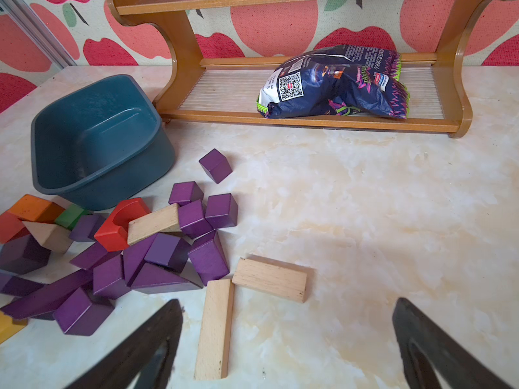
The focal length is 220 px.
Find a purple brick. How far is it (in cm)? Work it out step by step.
Pixel: (86, 310)
Edges: (67, 298), (97, 327)
Apparent size = sqrt((97 - 67)**2 + (327 - 298)**2) = 42 px
Real size ~ 4.1 cm
Depth = focal length * real size / apparent size = 220 * 4.1 / 42 = 21.5 cm
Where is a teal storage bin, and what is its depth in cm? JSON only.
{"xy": [101, 145], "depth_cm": 40.2}
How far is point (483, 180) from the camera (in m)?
0.267
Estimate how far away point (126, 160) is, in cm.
27.5
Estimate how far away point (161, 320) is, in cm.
8.4
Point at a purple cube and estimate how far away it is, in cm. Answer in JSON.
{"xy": [215, 164], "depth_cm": 30.0}
